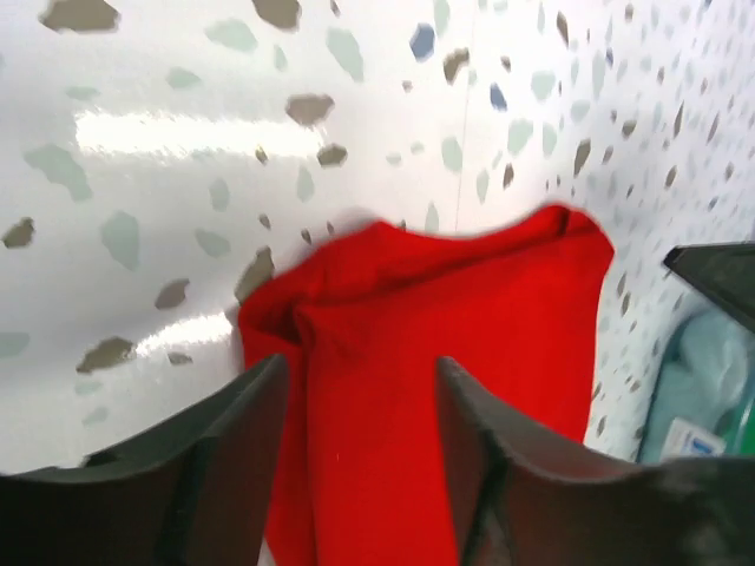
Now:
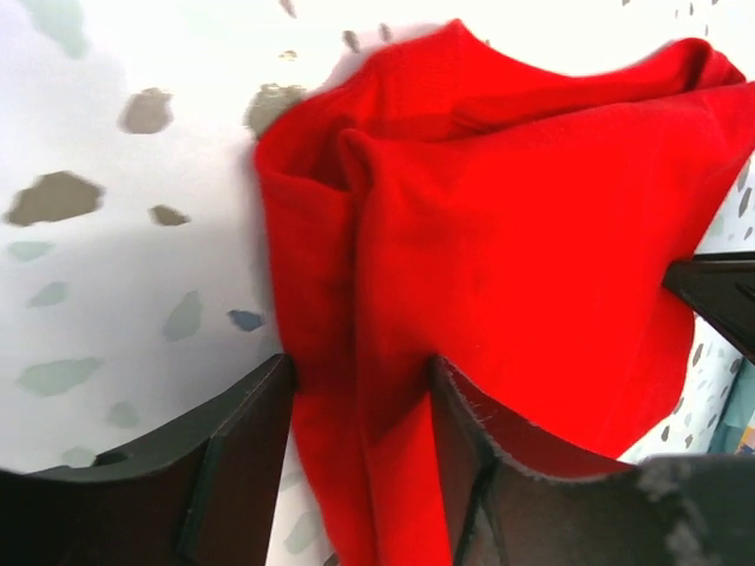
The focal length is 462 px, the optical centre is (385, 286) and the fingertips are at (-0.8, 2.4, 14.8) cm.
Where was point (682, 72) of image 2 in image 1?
[553, 224]
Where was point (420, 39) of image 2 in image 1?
[351, 236]
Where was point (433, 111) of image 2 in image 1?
[361, 279]
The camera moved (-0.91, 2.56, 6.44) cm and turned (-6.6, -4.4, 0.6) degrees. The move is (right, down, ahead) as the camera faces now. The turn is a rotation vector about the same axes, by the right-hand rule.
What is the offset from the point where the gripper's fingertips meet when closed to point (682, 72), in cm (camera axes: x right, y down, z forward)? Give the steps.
Match in image 1: (553, 224)
Lens distortion: small
With the camera's turn undone = (553, 224) rotated by (6.6, 4.4, -0.6) degrees = (598, 164)
Shift in y = 164 - 72 = 92 px
Pixels from centre = 164 - 286 = -122 px
Depth = (focal length * move down - pixels from centre * move ahead) / shift = (462 * 2.56 - (-122) * 6.44) / 92 = (1182.72 - (-785.68)) / 92 = 1968.4 / 92 = 21.4 cm
Right of the camera ≈ 14.0 cm
Down from the camera ≈ -10.1 cm
Offset = (right, down, depth) - fingertips = (14.0, -10.1, 21.4) - (-0.8, 2.4, 14.8) = (14.8, -12.5, 6.6) cm
If I closed now, would that point be between the fingertips? no
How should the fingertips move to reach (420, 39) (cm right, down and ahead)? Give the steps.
Match in image 1: (351, 236)
Lens distortion: small
With the camera's turn undone = (351, 236) rotated by (6.6, 4.4, -0.6) degrees = (385, 182)
Shift in y = 182 - 39 = 143 px
Pixels from centre = 182 - 286 = -104 px
Depth = (focal length * move down - pixels from centre * move ahead) / shift = (462 * 2.56 - (-104) * 6.44) / 143 = (1182.72 - (-669.76)) / 143 = 1852.48 / 143 = 13.0 cm
Right of the camera = (x - centre x) * depth / focal length = (420 - 385) * 13.0 / 462 = 1.0 cm
Down from the camera = (y - centre y) * depth / focal length = (39 - 286) * 13.0 / 462 = -7.0 cm
Offset = (right, down, depth) - fingertips = (1.0, -7.0, 13.0) - (-0.8, 2.4, 14.8) = (1.8, -9.4, -1.8) cm
If I closed now, would that point be between the fingertips? no
